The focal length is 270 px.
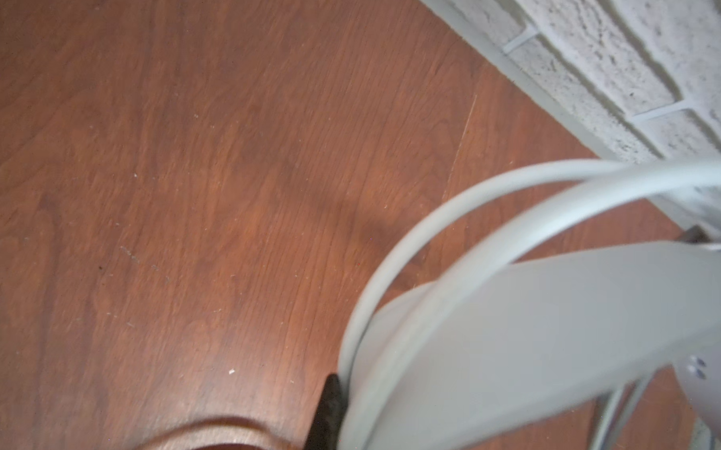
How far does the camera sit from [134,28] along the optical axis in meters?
0.160

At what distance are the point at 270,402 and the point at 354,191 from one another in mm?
162

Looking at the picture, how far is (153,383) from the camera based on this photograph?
16.3cm

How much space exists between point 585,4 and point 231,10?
288 millimetres

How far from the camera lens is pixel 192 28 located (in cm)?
17.2

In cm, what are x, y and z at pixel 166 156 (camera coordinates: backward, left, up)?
(-16.6, 12.4, 4.0)

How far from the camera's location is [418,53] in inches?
9.49

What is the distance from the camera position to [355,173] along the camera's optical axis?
21.8 centimetres

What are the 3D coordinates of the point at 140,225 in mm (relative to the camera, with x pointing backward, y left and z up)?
(-161, 137, 0)

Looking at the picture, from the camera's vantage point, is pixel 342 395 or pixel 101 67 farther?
pixel 101 67

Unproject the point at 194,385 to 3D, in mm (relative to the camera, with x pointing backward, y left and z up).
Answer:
(-172, 112, -101)

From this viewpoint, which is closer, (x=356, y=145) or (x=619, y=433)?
(x=356, y=145)

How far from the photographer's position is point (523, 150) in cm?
29.3

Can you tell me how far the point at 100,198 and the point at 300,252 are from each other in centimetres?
12.4

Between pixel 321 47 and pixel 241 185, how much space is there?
11.6cm

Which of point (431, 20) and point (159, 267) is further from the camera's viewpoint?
point (431, 20)

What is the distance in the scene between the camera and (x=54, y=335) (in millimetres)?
144

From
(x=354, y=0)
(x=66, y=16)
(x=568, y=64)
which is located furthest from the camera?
(x=568, y=64)

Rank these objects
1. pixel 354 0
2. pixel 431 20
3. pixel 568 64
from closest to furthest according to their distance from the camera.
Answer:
pixel 354 0 < pixel 431 20 < pixel 568 64

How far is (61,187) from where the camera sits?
146mm

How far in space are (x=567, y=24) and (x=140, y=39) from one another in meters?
0.346

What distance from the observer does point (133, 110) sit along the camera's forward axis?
0.160m
